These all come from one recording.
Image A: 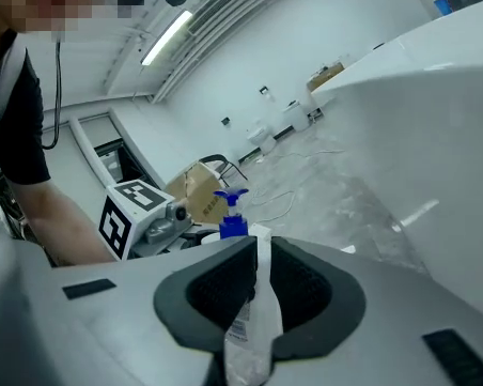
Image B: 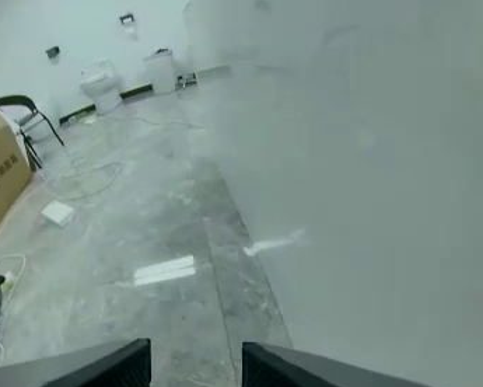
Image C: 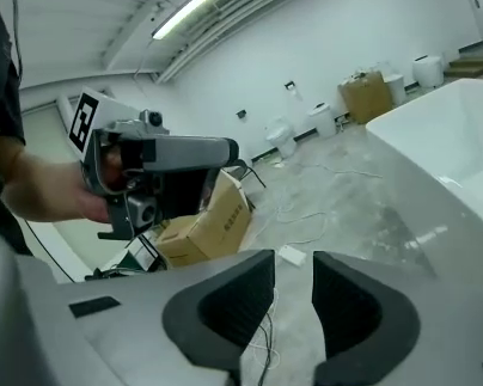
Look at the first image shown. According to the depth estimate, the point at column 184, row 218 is 0.8 feet from the camera.
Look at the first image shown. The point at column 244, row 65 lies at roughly 9.0 feet from the camera.
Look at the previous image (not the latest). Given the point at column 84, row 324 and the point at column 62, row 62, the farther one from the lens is the point at column 62, row 62.
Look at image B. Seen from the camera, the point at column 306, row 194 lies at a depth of 0.8 feet.
